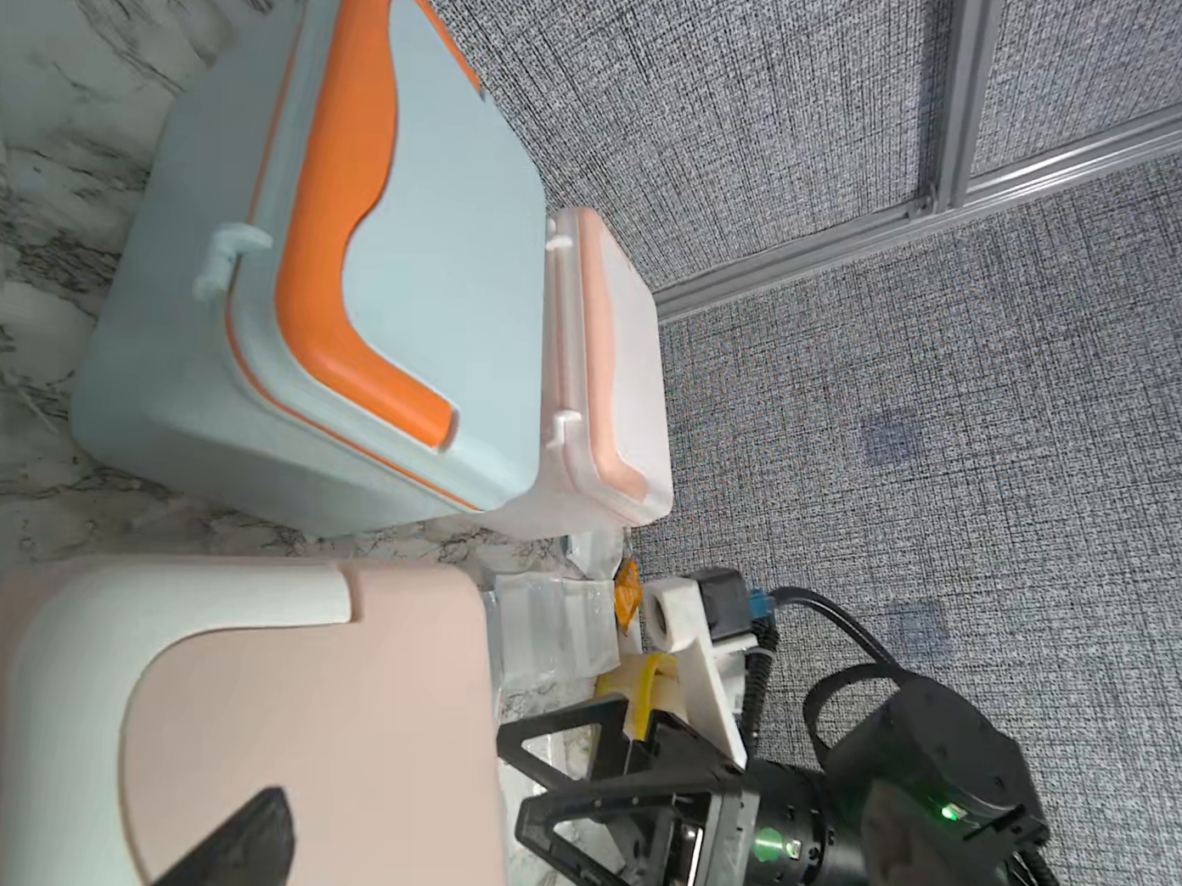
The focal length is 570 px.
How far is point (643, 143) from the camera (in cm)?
65.2
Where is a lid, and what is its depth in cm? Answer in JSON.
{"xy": [612, 387], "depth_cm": 40.5}
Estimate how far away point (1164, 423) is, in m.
0.617
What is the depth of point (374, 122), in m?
0.221
